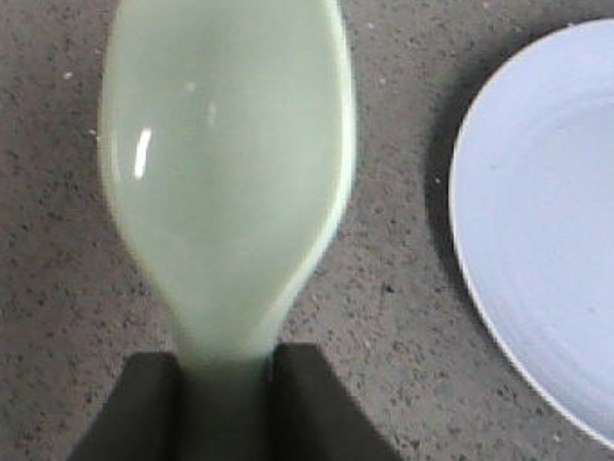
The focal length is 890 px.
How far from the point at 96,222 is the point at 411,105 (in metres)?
0.170

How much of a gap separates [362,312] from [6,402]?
6.38 inches

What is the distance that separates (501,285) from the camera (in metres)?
0.416

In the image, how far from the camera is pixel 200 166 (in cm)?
12.5

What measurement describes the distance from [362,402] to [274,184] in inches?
11.27

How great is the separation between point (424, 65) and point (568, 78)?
0.231 feet

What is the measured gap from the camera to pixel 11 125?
41.7 cm

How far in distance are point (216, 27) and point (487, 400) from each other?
310 mm

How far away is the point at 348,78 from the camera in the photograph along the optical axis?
125mm

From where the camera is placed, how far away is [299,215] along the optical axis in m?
0.125

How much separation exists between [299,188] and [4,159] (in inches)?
12.52

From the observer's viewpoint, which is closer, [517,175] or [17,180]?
[17,180]

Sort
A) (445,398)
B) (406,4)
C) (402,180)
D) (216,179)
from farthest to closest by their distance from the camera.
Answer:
(406,4) > (402,180) > (445,398) > (216,179)

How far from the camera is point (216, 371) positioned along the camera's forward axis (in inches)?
4.52

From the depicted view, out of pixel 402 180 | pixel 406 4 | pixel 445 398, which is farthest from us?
pixel 406 4

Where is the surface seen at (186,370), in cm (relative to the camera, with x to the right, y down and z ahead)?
(-1.6, 1.8, 11.5)

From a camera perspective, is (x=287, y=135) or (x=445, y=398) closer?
(x=287, y=135)

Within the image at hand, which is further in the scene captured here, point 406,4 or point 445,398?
point 406,4

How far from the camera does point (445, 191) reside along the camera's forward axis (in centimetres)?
44.2

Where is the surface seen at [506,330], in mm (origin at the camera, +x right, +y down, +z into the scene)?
(87, 43, 404)

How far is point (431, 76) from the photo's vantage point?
0.464 meters

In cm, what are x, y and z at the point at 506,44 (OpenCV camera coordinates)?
(10.5, -9.9, 48.0)

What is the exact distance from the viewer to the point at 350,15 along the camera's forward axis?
470 mm
